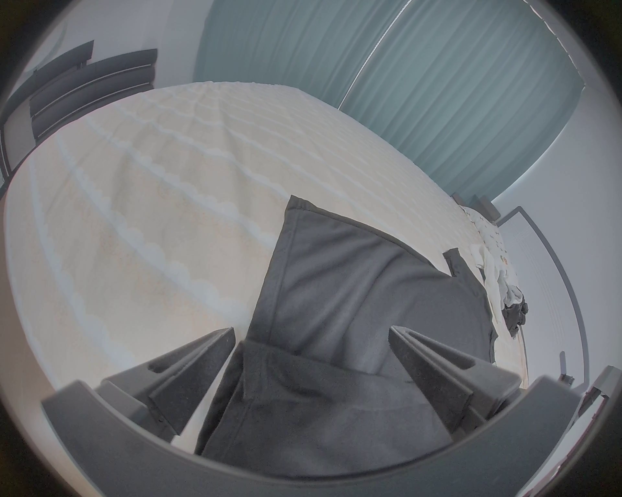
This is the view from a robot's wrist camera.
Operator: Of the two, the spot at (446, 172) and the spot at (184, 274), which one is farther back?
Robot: The spot at (446, 172) sits farther back.
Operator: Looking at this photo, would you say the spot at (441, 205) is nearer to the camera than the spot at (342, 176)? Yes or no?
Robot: no
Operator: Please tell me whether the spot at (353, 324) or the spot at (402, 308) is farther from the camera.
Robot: The spot at (402, 308) is further away.
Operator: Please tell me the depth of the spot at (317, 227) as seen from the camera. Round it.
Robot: It's roughly 0.20 metres from the lens.
